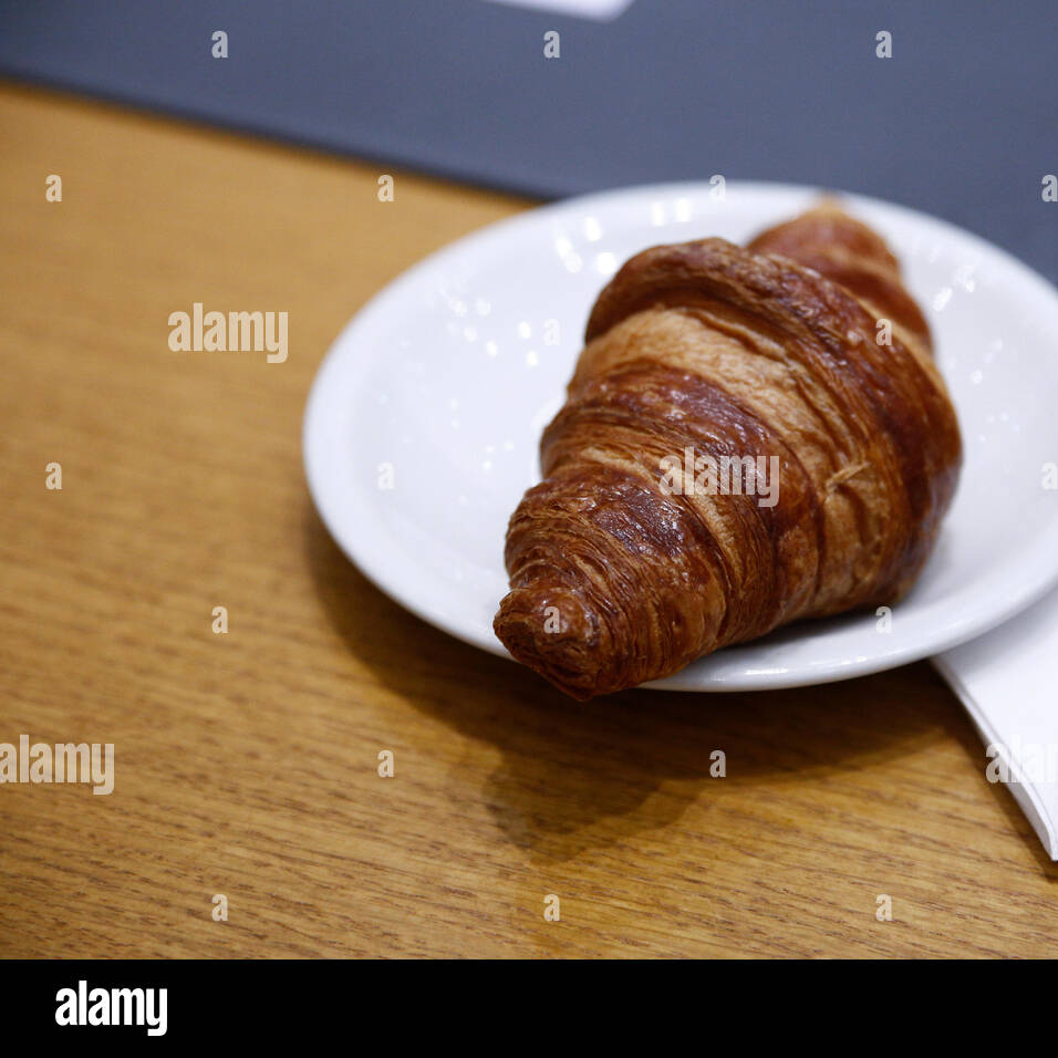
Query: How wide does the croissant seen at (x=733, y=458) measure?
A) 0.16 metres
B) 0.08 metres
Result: B)
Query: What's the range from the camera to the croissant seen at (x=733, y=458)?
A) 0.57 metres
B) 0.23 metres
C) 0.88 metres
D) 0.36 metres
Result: D)
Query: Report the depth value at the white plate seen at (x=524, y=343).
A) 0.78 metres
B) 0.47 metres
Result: B)
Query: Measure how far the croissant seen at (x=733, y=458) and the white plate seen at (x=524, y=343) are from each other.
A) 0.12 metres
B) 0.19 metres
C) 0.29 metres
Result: A)
